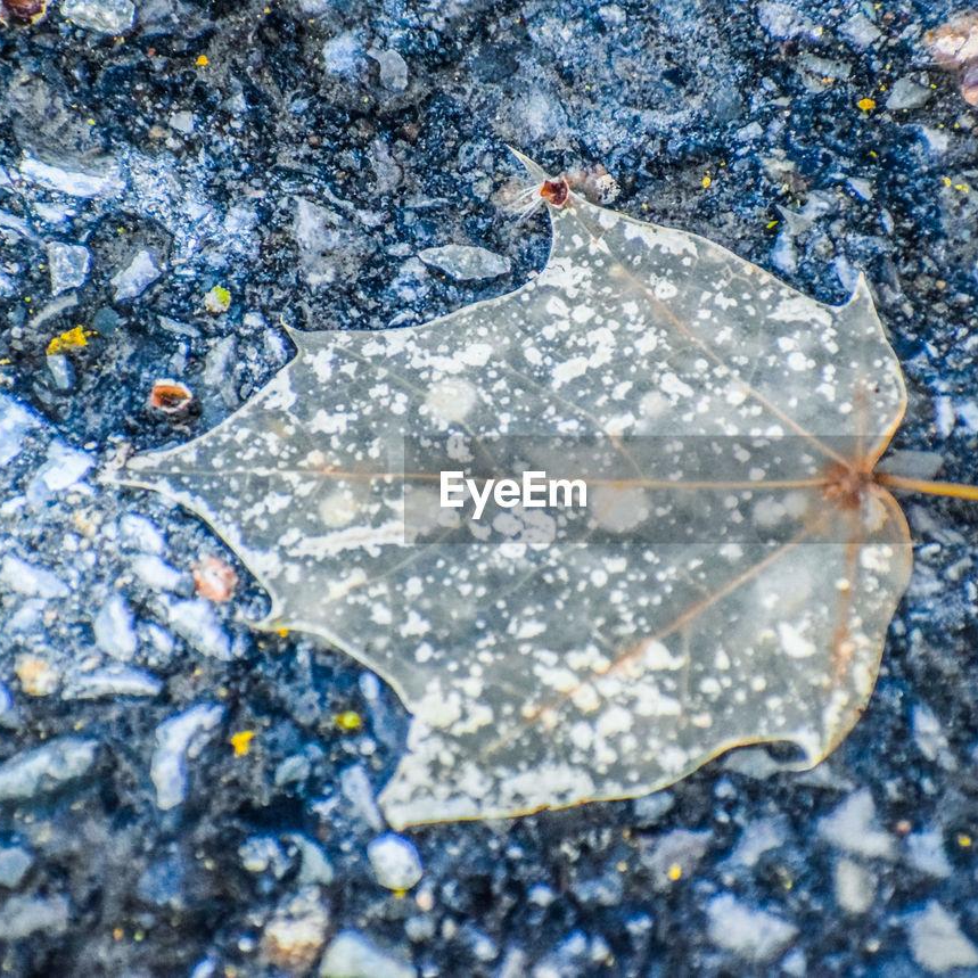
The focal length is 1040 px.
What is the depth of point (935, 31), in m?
0.113
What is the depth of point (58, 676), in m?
0.100
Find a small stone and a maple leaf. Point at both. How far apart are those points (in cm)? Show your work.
Small stone: pixel (34, 771), depth ≈ 9.8 cm
Maple leaf: pixel (610, 584), depth ≈ 9.6 cm
Gap in the image plane ≈ 5.7 cm
Depth gap = 9.8 − 9.6 = 0.2 cm
Total distance = √(gap in the image plane² + depth gap²) = √(5.7² + 0.2²) = 5.7 cm
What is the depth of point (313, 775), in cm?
9.9
